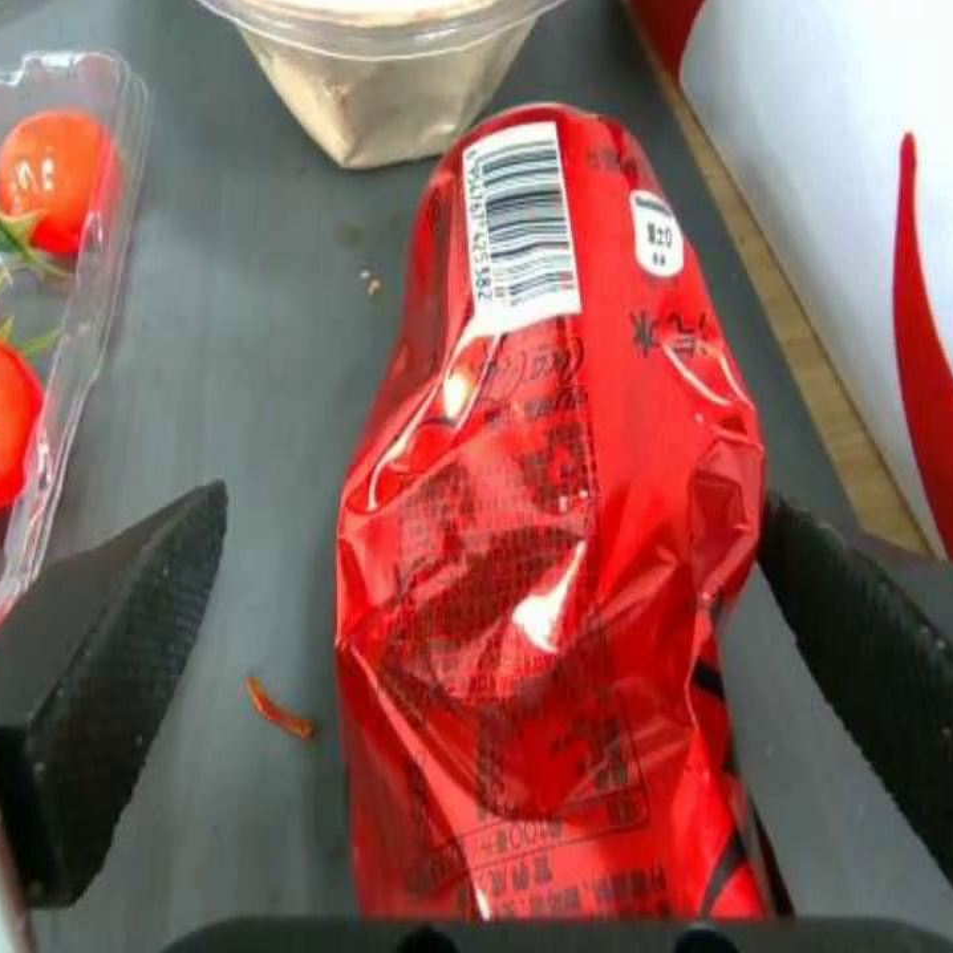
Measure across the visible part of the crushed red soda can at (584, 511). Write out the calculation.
Actual span ~ 6.9 cm
Edges: (340, 512), (760, 511)
Span in pixels = sqrt((760 - 340)**2 + (512 - 511)**2) = 420 px
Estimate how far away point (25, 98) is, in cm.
18.6
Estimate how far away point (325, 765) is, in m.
0.127
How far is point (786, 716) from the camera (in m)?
0.129
